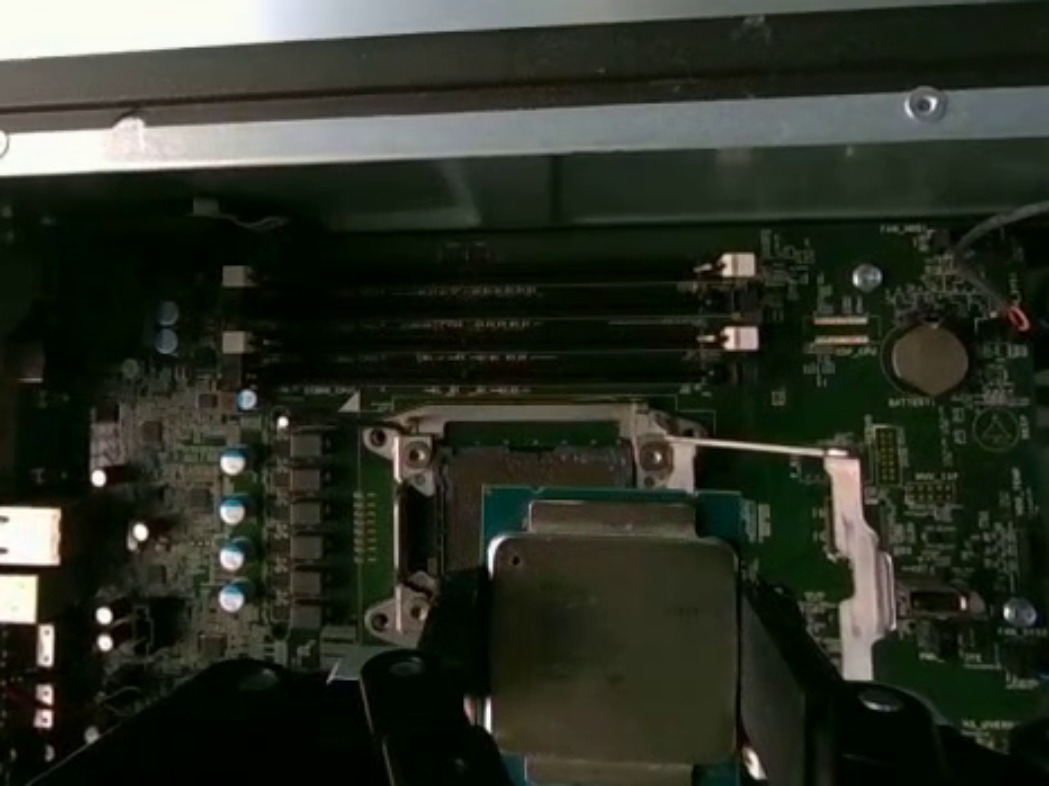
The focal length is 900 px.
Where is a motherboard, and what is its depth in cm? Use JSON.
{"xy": [320, 406], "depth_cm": 28.0}
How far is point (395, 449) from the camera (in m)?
0.271
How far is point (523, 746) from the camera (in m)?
0.149
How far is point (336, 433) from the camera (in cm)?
27.9
